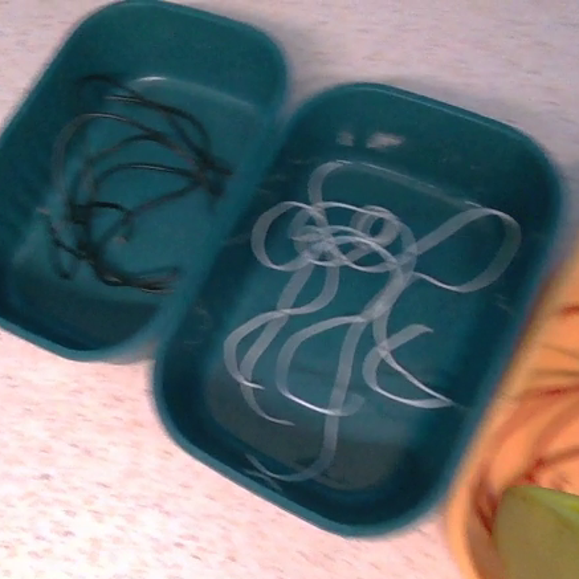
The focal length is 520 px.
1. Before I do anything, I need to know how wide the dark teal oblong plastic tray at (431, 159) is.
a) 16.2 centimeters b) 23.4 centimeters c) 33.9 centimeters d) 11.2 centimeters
a
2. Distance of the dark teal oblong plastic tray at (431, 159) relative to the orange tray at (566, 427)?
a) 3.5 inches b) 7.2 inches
b
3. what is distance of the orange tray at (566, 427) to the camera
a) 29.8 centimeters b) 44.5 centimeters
a
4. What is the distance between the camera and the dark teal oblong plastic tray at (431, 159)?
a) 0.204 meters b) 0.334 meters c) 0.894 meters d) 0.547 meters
b
